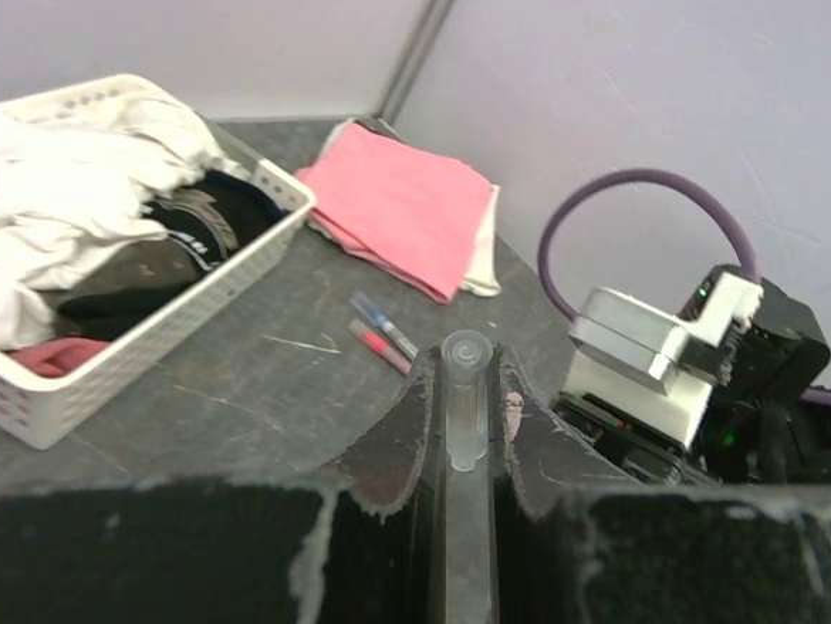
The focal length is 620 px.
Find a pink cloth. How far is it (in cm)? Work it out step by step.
Location: (404, 196)
Opposite edges: (319, 161), (473, 244)
Size in the image = √((473 - 319)² + (244 - 161)²) = 175 px
Physical size ≈ 20.2 cm
Distance = focal length × physical size / size in the image = 620 × 20.2 / 175 = 71.6 cm
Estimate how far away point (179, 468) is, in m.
0.41
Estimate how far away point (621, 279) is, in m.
0.80
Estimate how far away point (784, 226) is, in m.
0.68
